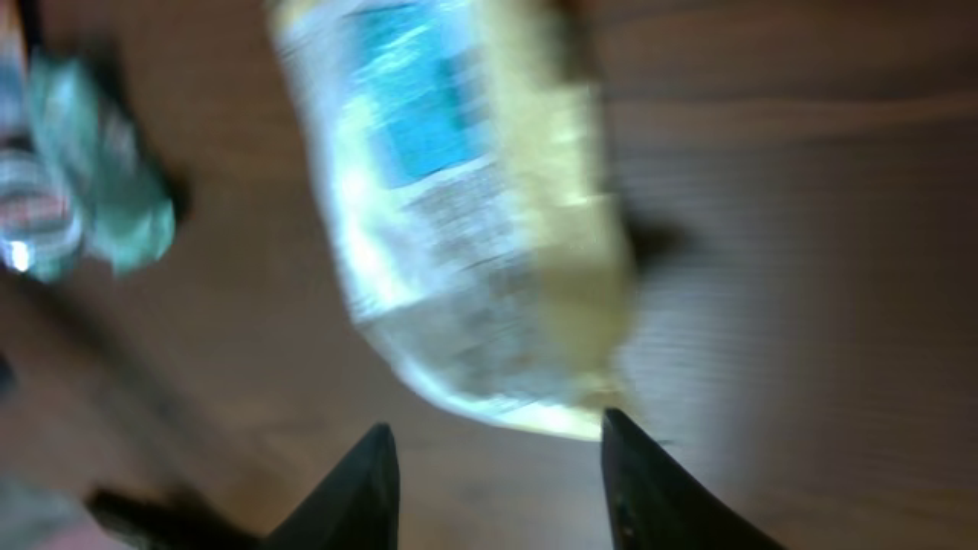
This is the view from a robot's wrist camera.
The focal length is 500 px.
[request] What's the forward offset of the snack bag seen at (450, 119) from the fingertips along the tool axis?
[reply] Approx. 10.3 cm.
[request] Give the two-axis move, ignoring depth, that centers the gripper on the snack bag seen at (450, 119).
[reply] Left 1.2 cm, up 4.8 cm.
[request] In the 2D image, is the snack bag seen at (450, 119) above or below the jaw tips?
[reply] Above.
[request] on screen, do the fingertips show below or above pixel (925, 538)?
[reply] Above.
